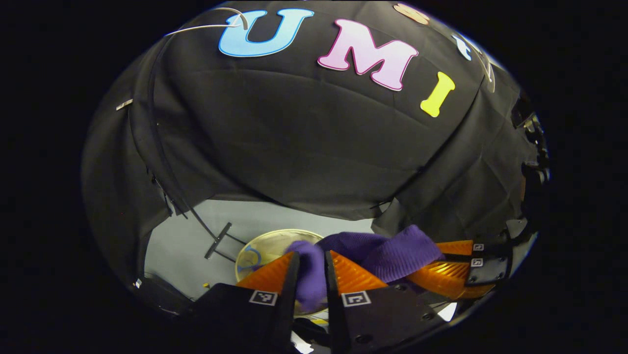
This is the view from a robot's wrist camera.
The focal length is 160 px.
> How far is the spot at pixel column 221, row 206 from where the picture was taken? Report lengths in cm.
From where the picture was taken, the spot at pixel column 221, row 206 is about 75.6 cm away.
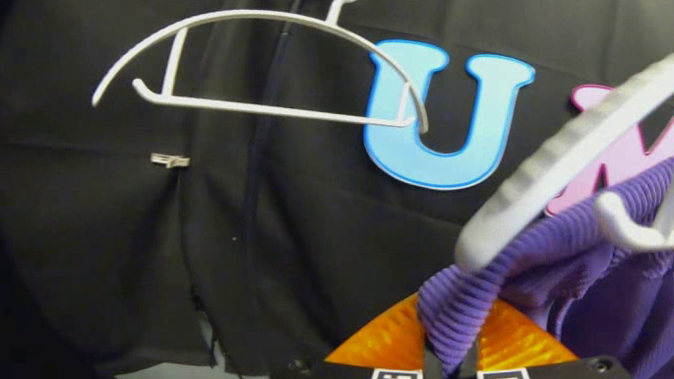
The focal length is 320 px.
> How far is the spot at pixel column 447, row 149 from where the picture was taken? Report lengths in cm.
From where the picture was taken, the spot at pixel column 447, row 149 is about 53.7 cm away.
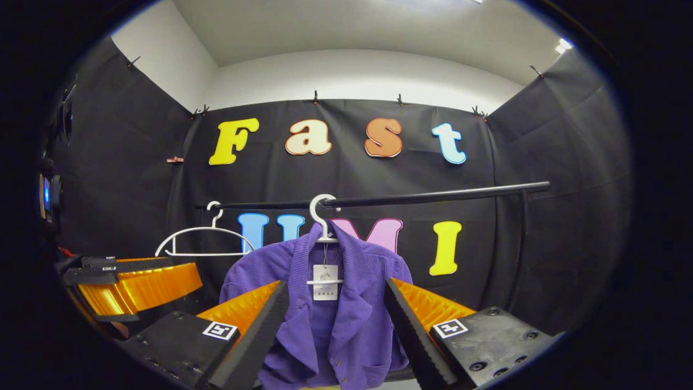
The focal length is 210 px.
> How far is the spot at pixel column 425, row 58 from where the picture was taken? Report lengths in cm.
From where the picture was taken, the spot at pixel column 425, row 58 is about 144.7 cm away.
